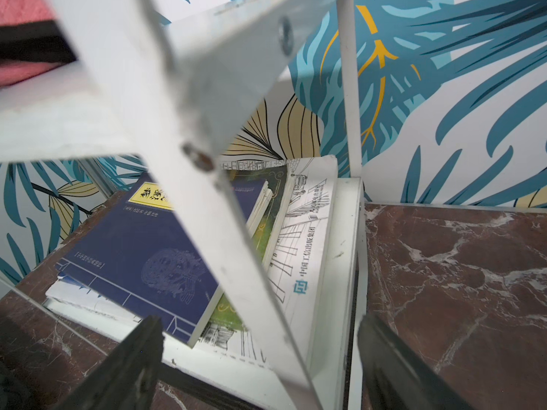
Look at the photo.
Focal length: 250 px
Relative to the end effector, the white book at (x=311, y=235) falls on the right.
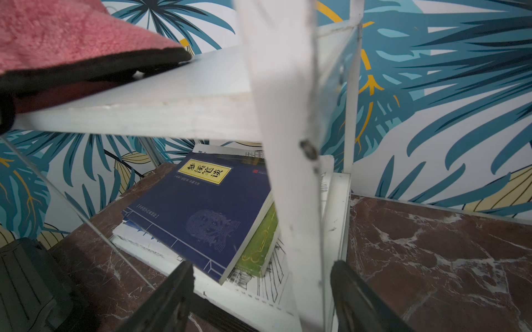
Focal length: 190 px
Relative to the end effector, the dark blue book at (x=201, y=212) falls on the left.
